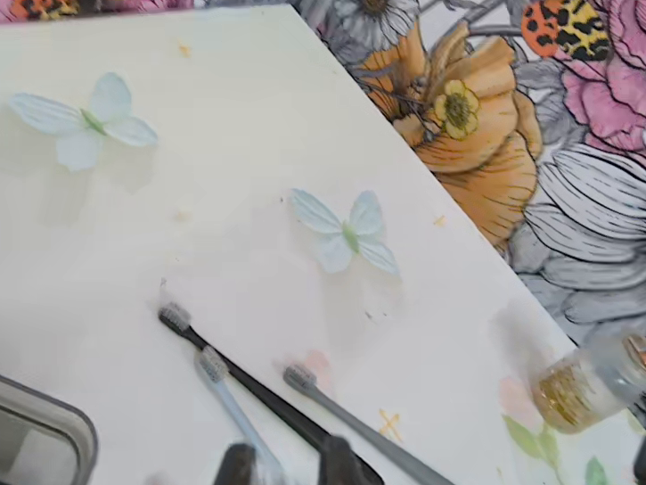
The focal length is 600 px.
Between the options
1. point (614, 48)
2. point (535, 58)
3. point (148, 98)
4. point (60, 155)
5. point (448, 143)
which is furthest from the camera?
point (448, 143)

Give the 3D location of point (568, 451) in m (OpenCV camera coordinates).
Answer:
(0.203, 0.157, 0.548)

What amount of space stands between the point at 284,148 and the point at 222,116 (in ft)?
0.220

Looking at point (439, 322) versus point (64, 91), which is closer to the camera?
point (64, 91)

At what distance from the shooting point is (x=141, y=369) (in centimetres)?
39.2

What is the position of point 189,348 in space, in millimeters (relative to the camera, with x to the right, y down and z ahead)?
(-92, 63, 416)

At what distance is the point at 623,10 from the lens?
56.1 cm

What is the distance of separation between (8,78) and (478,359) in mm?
452

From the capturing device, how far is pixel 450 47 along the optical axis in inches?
26.87

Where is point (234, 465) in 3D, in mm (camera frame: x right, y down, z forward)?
(-13, 29, 92)

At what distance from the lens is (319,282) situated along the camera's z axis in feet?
1.665

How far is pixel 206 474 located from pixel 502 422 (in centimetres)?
26.0

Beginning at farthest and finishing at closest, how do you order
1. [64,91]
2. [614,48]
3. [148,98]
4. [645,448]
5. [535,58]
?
[535,58] → [614,48] → [148,98] → [64,91] → [645,448]

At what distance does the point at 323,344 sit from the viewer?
0.476m

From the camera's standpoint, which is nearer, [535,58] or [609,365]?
[609,365]

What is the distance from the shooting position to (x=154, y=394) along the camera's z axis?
388 mm

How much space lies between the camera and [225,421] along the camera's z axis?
0.404 meters

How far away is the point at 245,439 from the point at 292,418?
0.035 meters

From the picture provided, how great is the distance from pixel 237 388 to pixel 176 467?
6.3 cm

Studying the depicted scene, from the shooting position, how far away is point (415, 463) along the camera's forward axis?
1.490 feet

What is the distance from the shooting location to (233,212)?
0.499 meters

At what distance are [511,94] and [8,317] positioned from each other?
0.531 metres

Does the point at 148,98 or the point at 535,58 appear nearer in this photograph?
the point at 148,98
